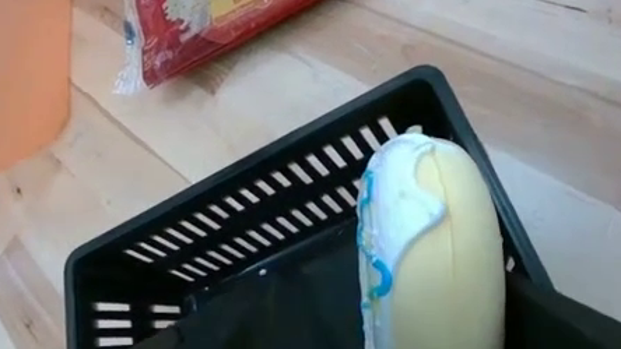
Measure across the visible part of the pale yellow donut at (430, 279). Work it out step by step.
Actual size ~ 2.9 cm
Edges: (361, 293), (505, 284)
Apparent size = sqrt((505 - 361)**2 + (293 - 284)**2) = 144 px
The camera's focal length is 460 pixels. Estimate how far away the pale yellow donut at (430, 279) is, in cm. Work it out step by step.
Distance from the camera = focal length * actual size / apparent size = 460 * 2.9 / 144 = 9.3 cm
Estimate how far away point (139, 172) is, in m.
0.259
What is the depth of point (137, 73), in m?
0.270
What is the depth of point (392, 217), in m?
0.089
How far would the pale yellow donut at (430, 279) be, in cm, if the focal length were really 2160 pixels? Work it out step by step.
Distance from the camera = focal length * actual size / apparent size = 2160 * 2.9 / 144 = 43.5 cm
